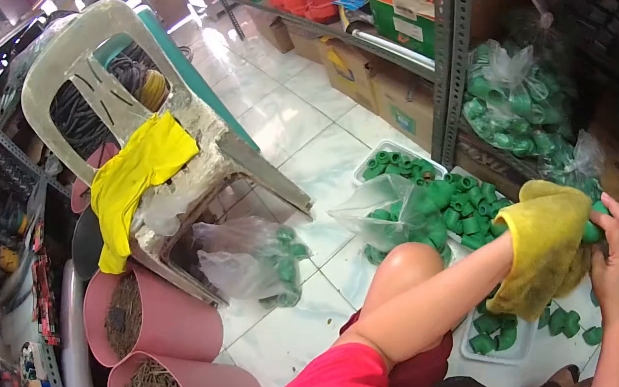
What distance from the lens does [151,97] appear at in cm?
138.4

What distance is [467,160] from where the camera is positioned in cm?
79.4

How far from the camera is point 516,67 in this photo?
0.46m

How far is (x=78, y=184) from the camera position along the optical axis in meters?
1.01

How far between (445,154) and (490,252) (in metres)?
0.62

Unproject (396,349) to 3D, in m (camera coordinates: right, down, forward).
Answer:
(0.097, 0.185, 0.316)

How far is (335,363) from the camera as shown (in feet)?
0.88

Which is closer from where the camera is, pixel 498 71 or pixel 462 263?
pixel 462 263

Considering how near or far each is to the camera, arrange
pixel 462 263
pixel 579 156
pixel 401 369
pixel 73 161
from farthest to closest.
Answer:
pixel 73 161, pixel 579 156, pixel 401 369, pixel 462 263

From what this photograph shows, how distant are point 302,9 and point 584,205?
102.2 cm

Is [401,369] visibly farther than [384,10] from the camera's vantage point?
No

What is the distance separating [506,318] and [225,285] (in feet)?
2.40

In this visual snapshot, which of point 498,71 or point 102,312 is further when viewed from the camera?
point 102,312

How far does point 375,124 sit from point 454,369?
2.883ft

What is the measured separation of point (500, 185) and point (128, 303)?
1136 mm

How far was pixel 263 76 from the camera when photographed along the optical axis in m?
1.66

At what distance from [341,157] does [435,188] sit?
415mm

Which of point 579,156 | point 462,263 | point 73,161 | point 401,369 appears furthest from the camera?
point 73,161

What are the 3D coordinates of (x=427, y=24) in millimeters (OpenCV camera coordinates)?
(269, -404, 607)

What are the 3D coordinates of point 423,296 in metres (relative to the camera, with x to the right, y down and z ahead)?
(0.122, 0.114, 0.306)

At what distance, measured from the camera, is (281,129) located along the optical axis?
1.31m

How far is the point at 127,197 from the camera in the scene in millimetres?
633

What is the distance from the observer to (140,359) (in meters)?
0.59
